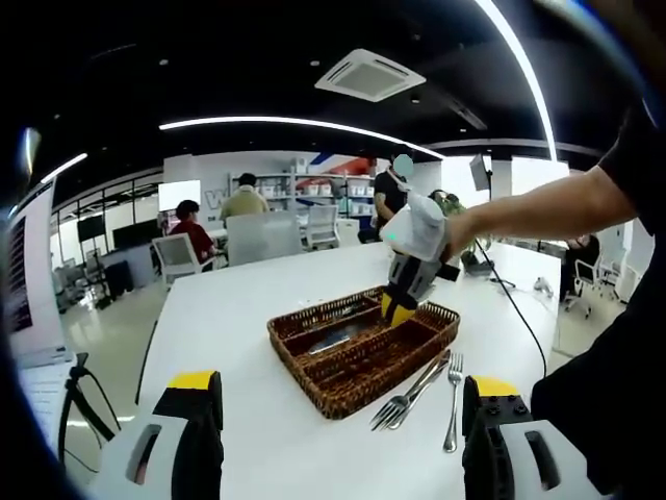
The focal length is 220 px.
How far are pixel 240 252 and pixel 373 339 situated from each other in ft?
3.431

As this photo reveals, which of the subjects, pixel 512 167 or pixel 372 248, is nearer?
pixel 372 248

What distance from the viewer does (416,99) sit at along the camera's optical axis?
2355mm

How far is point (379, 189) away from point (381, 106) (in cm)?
223.7

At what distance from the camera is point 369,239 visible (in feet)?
6.191

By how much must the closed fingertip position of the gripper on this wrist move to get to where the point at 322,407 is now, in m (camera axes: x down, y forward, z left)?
(0.140, 0.137, 0.030)

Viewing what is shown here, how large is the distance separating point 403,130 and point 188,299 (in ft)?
15.107

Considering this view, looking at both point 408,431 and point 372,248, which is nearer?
point 408,431

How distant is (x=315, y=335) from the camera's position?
41.5 centimetres

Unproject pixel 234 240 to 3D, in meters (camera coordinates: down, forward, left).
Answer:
(-0.174, 1.165, 0.648)

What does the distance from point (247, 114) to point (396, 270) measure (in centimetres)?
357.3

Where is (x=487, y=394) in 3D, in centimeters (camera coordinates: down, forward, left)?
(5.5, 7.1, -6.3)

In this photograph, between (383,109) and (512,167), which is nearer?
(383,109)

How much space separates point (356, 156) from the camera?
15.891 ft

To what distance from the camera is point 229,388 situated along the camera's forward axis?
0.295 metres

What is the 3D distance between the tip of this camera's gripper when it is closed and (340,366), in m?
0.254

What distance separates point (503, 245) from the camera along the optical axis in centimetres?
148.8

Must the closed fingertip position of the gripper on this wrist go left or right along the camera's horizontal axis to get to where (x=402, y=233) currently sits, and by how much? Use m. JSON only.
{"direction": "right", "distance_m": 0.070}

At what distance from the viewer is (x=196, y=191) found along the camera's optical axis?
7.614 feet

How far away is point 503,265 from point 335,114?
340.6cm

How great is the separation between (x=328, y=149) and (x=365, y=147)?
0.985m

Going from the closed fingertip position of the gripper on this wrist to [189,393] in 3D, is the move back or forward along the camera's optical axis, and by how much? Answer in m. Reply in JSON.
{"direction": "back", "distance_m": 0.056}

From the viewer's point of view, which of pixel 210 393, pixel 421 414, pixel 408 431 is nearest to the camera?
pixel 210 393

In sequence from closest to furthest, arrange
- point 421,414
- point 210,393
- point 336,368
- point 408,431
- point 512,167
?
point 210,393
point 408,431
point 421,414
point 336,368
point 512,167

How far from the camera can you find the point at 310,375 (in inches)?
12.60

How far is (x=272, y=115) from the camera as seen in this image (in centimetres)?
269.9

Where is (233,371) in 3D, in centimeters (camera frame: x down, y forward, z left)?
(18.7, 33.7, 20.6)
